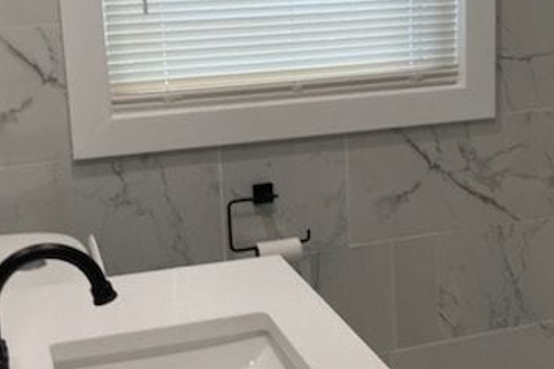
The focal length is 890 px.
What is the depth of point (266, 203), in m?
2.279
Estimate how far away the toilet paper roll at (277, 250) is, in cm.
219.5
